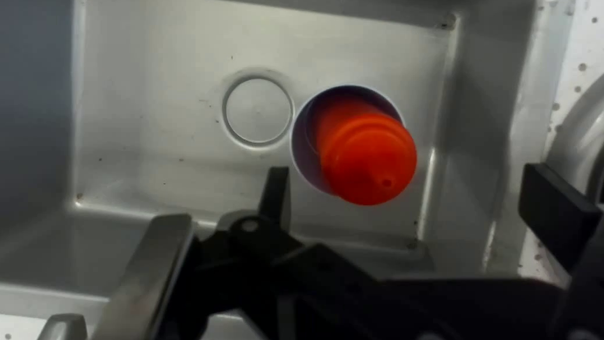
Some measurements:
What's the actual width across the red squeeze bottle at 365,145?
(A) 33 mm (B) 73 mm (C) 22 mm (D) 49 mm
A
